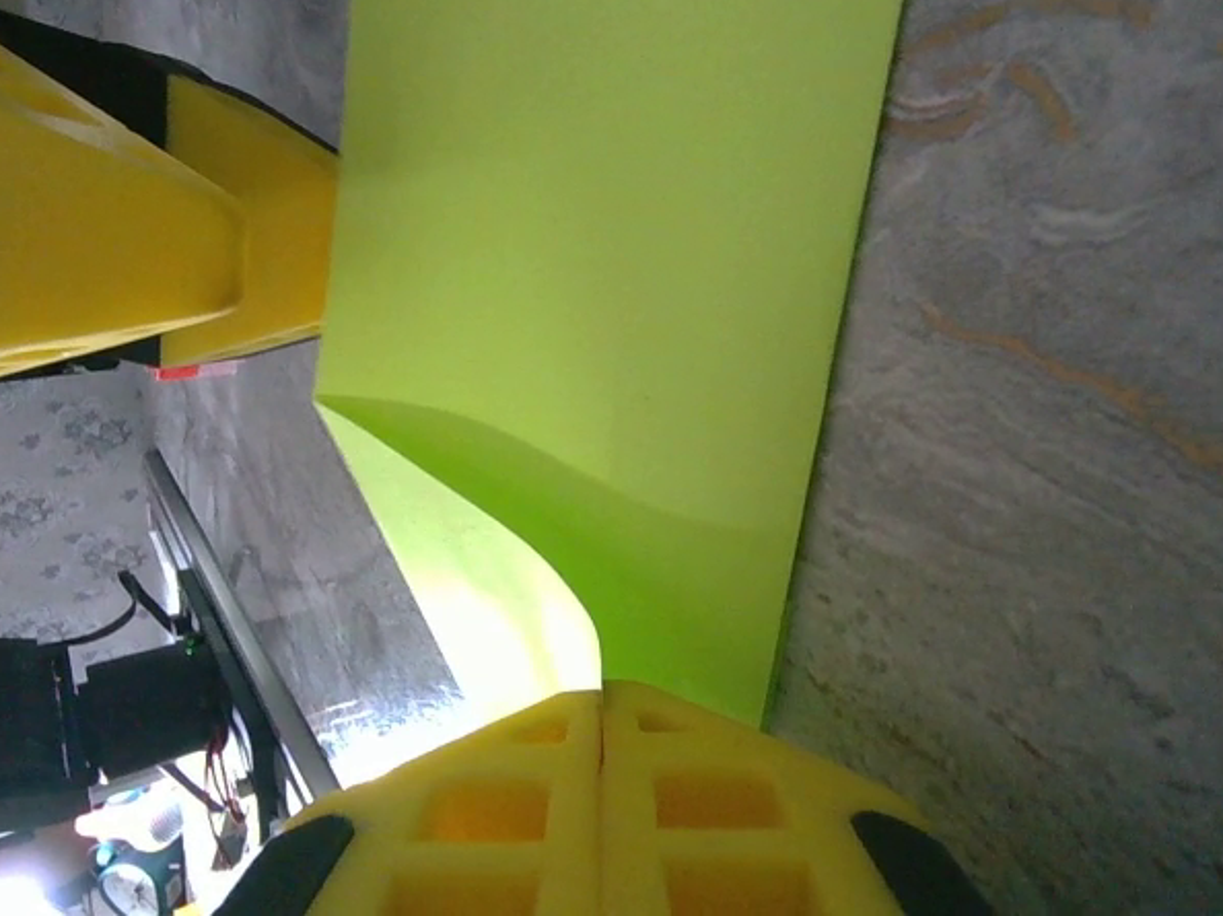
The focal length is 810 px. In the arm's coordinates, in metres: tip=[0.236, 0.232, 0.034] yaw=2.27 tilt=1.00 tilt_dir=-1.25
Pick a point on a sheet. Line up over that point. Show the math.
Sheet: pixel (612, 239)
Where the gripper would land: (726, 682)
Offset right in the image ≈ -0.018 m
Offset up in the image ≈ 0.058 m
Image right, in the arm's axes = (cos(yaw), sin(yaw)) = (cos(2.27), sin(2.27)) = (-0.644, 0.765)
Image up, in the arm's axes = (-sin(yaw), cos(yaw)) = (-0.765, -0.644)
Move = offset right × image right + offset up × image up = -0.018 × (-0.644, 0.765) + 0.058 × (-0.765, -0.644) = (-0.033, -0.051) m
New position = tip + move = (0.236, 0.232) + (-0.033, -0.051) = (0.203, 0.181) m
Distance to move = √((-0.033)² + (-0.051)²) = 0.061 m
Already lined up (within 0.02 m)? 0.061 ≥ 0.02, so no
